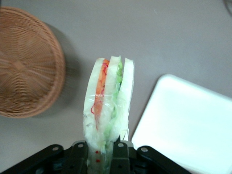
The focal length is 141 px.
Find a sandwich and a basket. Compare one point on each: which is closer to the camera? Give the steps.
Sandwich: at (107, 105), depth ≈ 12.6 cm
Basket: at (25, 65), depth ≈ 40.6 cm
Depths: 12.6 < 40.6
Answer: sandwich
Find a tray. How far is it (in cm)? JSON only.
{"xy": [188, 119], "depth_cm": 44.6}
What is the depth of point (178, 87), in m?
0.43
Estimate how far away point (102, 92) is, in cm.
13.3
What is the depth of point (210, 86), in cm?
42.4
